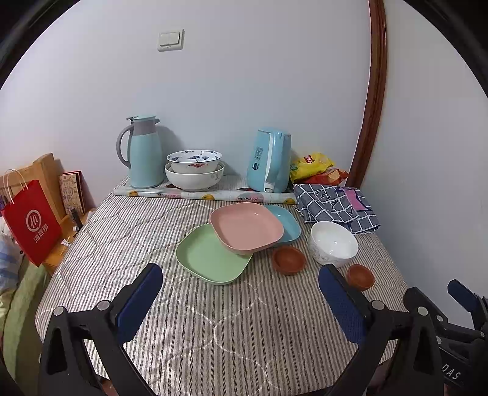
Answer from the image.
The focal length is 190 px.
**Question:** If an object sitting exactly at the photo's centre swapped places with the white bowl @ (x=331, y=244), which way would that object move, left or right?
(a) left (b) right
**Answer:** (b)

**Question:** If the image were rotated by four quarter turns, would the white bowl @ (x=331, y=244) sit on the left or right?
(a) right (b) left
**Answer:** (a)

